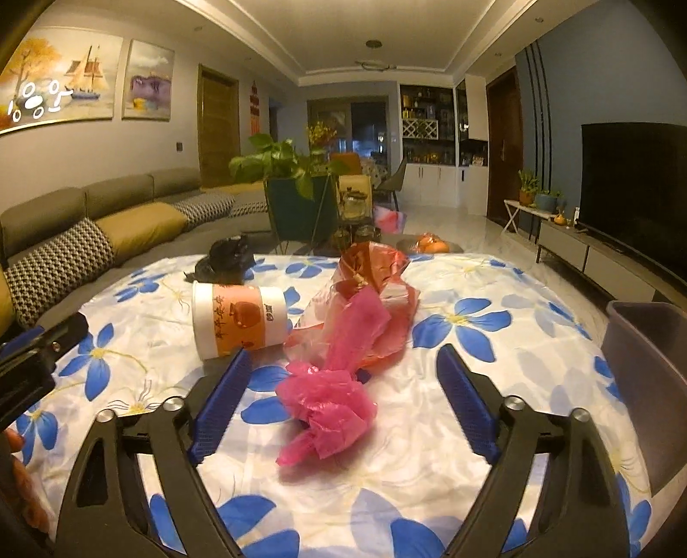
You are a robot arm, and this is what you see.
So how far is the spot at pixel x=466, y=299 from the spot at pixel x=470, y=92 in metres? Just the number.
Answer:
4.58
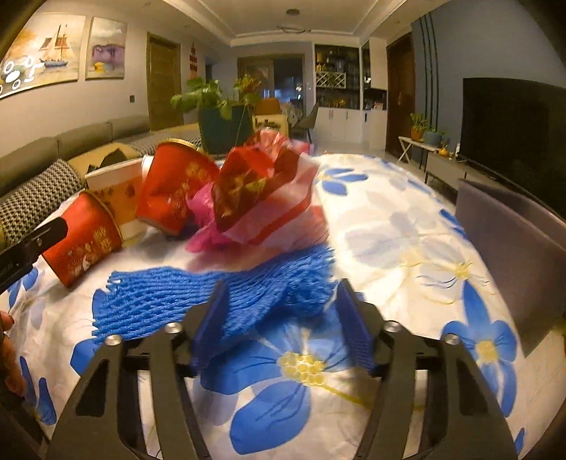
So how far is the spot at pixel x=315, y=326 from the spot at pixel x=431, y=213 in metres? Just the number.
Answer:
0.18
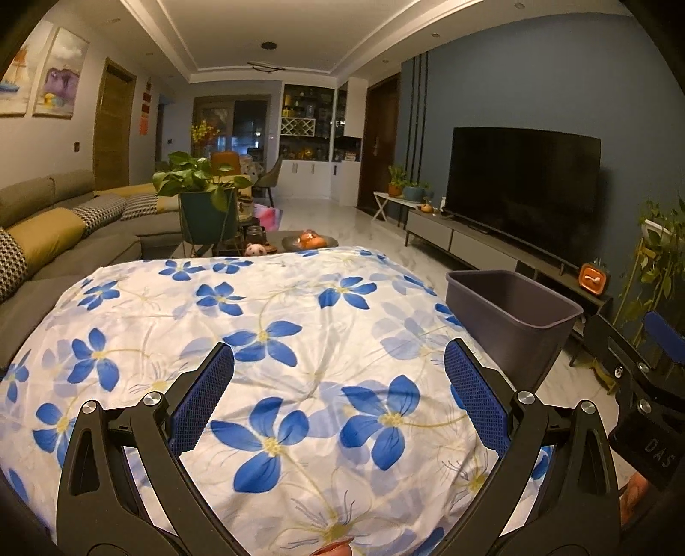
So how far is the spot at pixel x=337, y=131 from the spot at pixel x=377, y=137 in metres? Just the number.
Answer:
1.03
